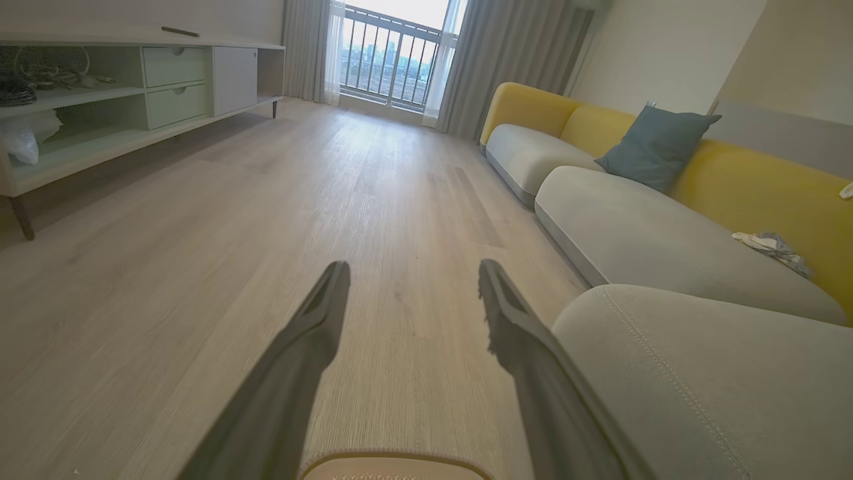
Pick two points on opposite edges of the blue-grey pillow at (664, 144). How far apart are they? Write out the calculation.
Real span ≈ 37.7 cm
Edges: (632, 123), (689, 161)
Span in pixels = √((689 − 632)² + (161 − 123)²) = 69 px
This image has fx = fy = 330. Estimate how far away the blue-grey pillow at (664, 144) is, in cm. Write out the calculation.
Depth = focal length × real span ÷ span in pixels = 330 × 37.7 ÷ 69 = 180.3 cm
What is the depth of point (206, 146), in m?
1.68
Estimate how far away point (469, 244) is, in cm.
140.7
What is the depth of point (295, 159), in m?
1.81
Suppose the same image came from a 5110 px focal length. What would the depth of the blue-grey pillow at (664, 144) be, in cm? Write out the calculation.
Depth = focal length × real span ÷ span in pixels = 5110 × 37.7 ÷ 69 = 2792.0 cm
